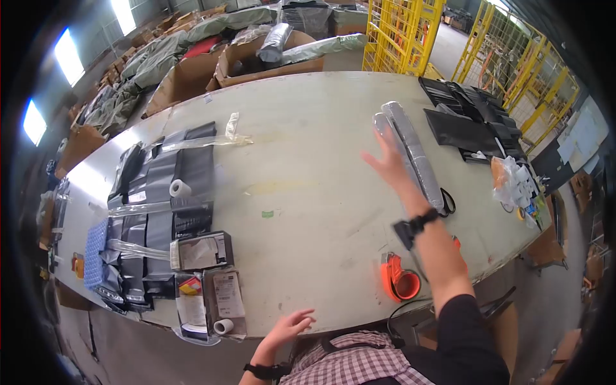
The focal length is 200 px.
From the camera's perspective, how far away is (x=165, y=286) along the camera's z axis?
19.62 inches

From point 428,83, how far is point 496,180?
0.714 m

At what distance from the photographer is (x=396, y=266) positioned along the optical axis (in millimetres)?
500

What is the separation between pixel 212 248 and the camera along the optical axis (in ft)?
1.830

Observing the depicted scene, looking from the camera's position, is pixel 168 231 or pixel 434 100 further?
pixel 434 100

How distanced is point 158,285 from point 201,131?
685 mm

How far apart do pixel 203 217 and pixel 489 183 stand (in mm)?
1235

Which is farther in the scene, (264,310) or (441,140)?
(441,140)

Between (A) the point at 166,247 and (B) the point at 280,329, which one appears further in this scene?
(A) the point at 166,247

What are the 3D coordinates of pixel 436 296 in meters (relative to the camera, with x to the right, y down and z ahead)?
(0.231, 0.184, 0.292)

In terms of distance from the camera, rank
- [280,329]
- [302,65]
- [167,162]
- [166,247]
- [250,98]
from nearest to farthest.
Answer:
[280,329]
[166,247]
[167,162]
[250,98]
[302,65]

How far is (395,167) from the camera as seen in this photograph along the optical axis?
0.390 meters

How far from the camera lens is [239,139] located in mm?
750

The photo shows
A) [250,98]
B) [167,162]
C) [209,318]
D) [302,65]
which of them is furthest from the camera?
[302,65]

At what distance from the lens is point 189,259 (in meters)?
0.534

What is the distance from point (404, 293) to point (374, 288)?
0.317ft

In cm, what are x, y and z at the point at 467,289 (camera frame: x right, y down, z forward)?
(27.3, 16.0, 24.8)

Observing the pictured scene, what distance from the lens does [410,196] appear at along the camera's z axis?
1.191ft

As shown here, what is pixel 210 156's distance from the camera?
719 millimetres

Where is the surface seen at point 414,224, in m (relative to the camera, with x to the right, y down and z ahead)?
(0.195, 0.048, 0.354)

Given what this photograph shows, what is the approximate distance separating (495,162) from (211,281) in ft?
4.506

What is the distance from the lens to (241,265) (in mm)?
558

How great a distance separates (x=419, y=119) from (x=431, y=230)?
699 millimetres
